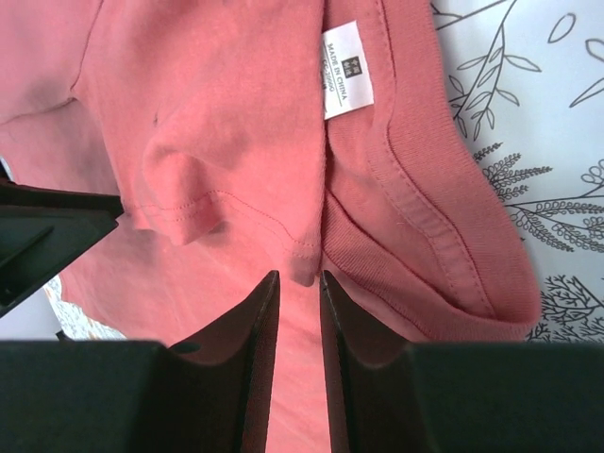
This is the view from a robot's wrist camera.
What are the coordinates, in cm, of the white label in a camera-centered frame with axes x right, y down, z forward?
(1.4, -4.7, 11.9)
